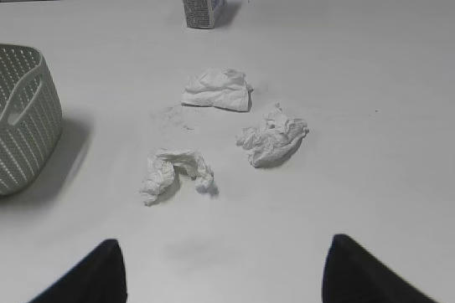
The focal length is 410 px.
the basket seen at x=3, y=150 distance from fingertips (centimeters) ... 32
